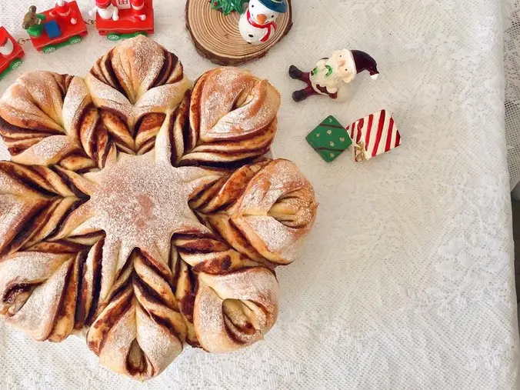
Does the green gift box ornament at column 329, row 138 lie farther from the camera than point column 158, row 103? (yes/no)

Yes.

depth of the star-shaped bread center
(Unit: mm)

441

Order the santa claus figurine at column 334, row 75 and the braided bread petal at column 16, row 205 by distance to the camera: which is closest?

braided bread petal

